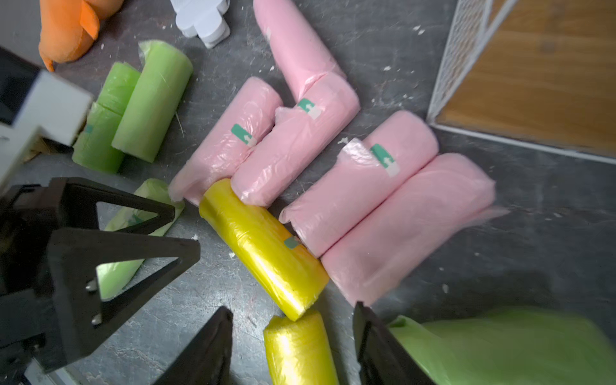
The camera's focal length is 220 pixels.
<question>Which of the yellow roll located at (289,273) or the pink roll located at (244,123) survives longer if the picture is cropped upward from its bottom?</question>
<answer>The pink roll.</answer>
<question>If this photo were rotated 90 degrees counterclockwise, would the green roll located at (167,67) be below or above the yellow roll located at (289,273)?</question>
<answer>Below.</answer>
<question>Viewing this photo on a small screen that starts at the top and scrolls down, which of the pink roll located at (244,123) or the yellow roll located at (289,273) comes into view first?</question>
<answer>The pink roll.</answer>
<question>Excluding the object nearer the left edge of the view, which one remains, the green roll located at (167,67) or the yellow roll located at (289,273)?</question>
<answer>The yellow roll.</answer>
<question>Does the green roll located at (167,67) miss out on being the more distant of it and the yellow roll located at (289,273) from the lens?</question>
<answer>No.</answer>
<question>Sorting objects by depth in ascending order, with depth measured from the camera, which comes first, the green roll located at (167,67) or the yellow roll located at (289,273)?</question>
<answer>The yellow roll.</answer>
